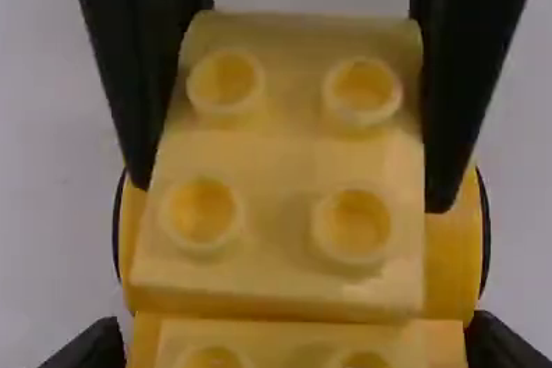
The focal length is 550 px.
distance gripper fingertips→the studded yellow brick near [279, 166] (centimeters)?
4.4 centimeters
